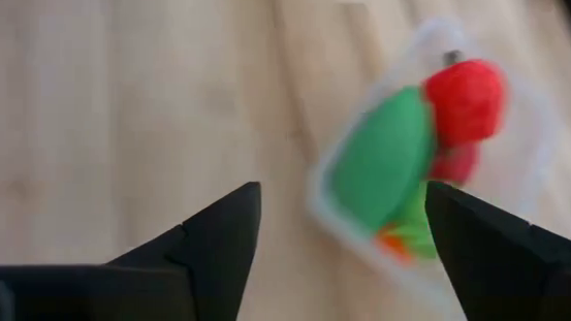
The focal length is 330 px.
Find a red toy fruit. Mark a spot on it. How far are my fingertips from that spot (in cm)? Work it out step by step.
Where the fingertips would meet: at (349, 194), depth ≈ 10.9 cm
Red toy fruit: at (466, 89), depth ≈ 21.8 cm
Ahead = object depth - fingertip depth = 21.8 - 10.9 = 10.9 cm
Right of the fingertips ≈ 8.8 cm
Down from the fingertips ≈ -5.1 cm
Total distance = √(ahead² + right² + down²) = √(10.9² + 8.8² + (-5.1)²) = 14.9 cm
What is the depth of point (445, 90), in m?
0.222
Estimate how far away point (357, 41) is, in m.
0.319
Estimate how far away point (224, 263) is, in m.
0.072
